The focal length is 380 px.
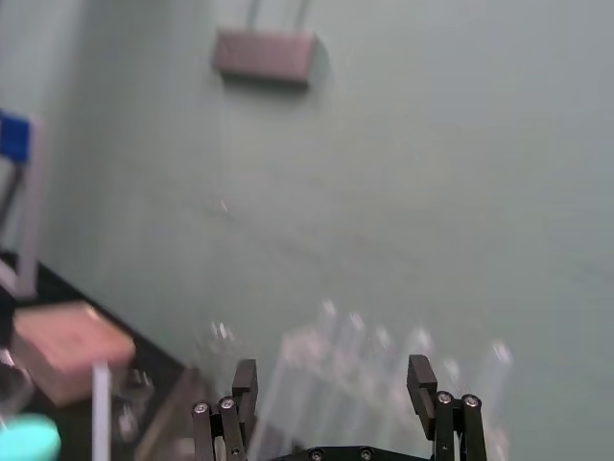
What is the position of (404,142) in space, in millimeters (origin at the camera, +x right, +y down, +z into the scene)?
(166, -167, 672)

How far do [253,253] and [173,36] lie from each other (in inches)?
24.48

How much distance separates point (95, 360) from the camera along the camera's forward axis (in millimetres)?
421

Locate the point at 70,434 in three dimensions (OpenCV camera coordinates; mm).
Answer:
(-238, 196, 370)

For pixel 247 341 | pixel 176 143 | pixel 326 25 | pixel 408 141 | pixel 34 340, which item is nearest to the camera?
pixel 34 340

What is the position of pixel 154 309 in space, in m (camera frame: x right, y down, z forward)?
(-0.403, 0.189, 0.973)

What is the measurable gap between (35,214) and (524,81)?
797 millimetres

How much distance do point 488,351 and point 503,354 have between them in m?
0.42

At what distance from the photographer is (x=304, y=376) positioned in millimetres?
289

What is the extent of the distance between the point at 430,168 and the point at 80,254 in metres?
1.05

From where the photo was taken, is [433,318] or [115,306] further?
[115,306]

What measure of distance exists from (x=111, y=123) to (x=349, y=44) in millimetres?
746

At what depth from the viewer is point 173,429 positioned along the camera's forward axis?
322 millimetres

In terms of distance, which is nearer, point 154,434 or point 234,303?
point 154,434

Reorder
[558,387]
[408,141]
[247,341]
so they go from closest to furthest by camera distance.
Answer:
[558,387] → [408,141] → [247,341]

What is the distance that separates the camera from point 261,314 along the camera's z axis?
807 millimetres

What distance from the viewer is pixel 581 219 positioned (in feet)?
1.78

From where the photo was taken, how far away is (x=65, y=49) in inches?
48.02

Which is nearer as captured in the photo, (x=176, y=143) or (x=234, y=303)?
(x=234, y=303)

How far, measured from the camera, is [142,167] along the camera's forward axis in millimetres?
1014

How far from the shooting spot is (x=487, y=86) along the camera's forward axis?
60.9 centimetres

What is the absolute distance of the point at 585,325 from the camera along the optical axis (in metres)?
0.54

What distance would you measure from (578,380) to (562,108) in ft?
1.31
